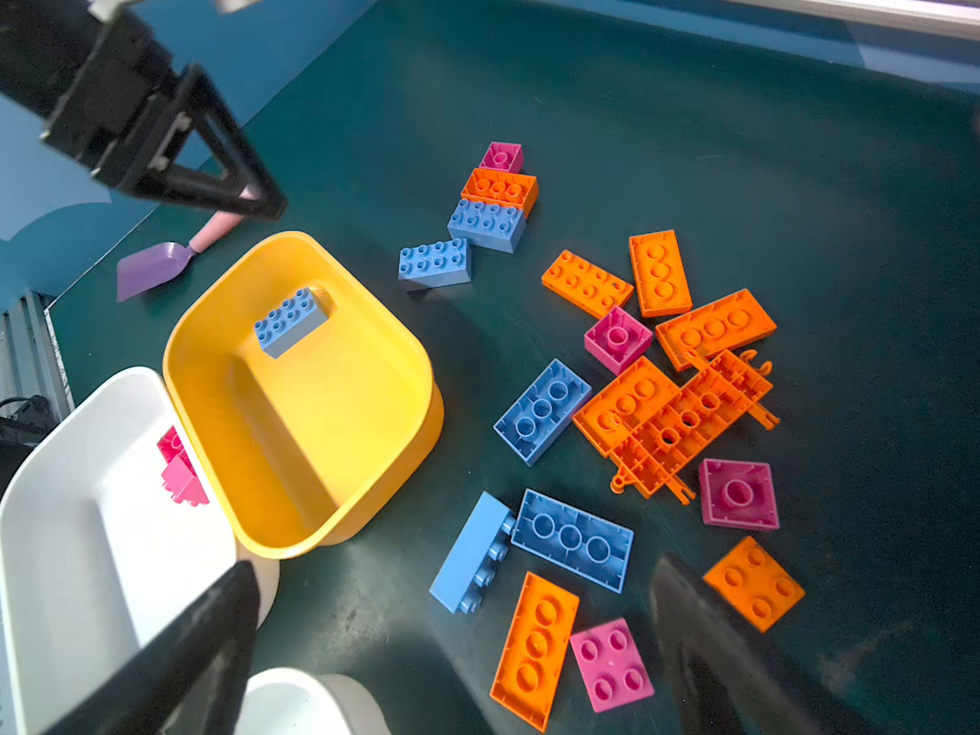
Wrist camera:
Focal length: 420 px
<question>If only the left half of the picture were blacked out, would the yellow container located at (313, 429) be mostly blacked out too?</question>
<answer>yes</answer>
<question>If someone accidentally deleted half the image and the part of the yellow container located at (313, 429) survived, which half went, right or left?</question>
<answer>right</answer>
